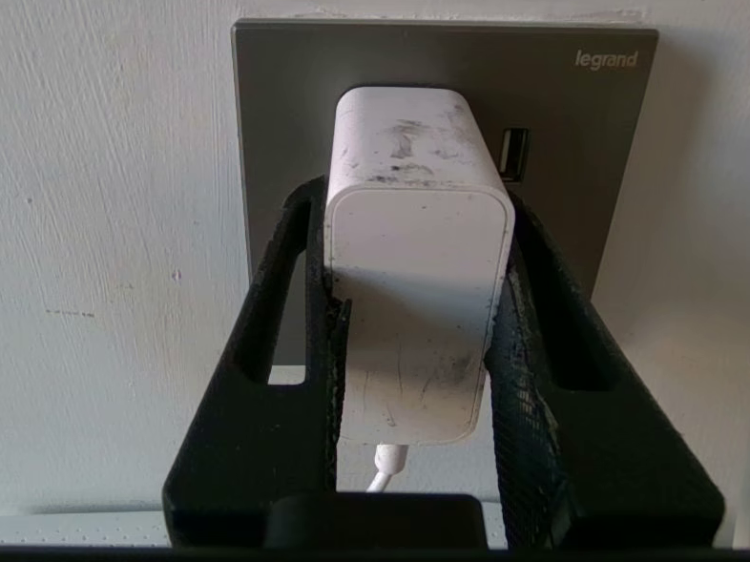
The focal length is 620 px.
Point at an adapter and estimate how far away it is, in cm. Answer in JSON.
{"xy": [416, 257], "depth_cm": 9.8}
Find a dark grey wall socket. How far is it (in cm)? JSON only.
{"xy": [569, 123], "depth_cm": 13.1}
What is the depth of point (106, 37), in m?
0.133
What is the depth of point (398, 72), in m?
0.127
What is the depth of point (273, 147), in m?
0.135
